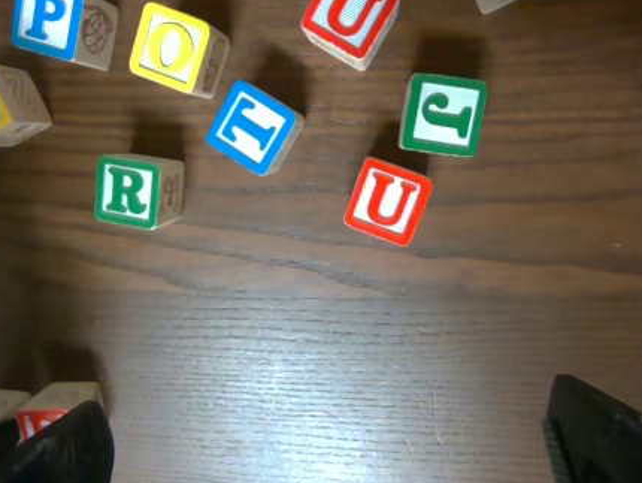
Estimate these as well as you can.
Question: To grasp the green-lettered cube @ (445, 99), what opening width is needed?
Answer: about 3.0cm

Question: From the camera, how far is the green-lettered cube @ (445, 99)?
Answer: about 19.3cm

